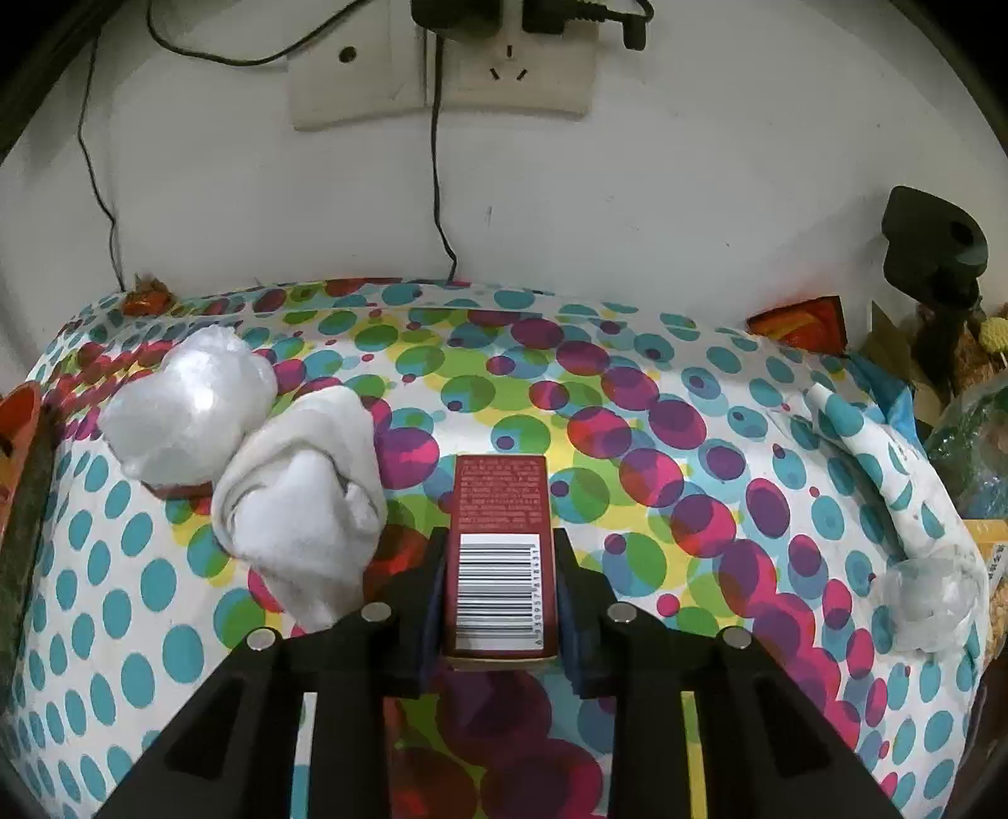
Q1. In mm, what is the displacement from the camera's optical center to the rolled white sock? Use the axes x forward, y right, z down.
A1. (88, -49, 18)

Q2. Taking the camera as the origin, where is the white plastic wad? Express it as x, y, z in mm along x forward, y right, z down.
A2. (88, -91, -7)

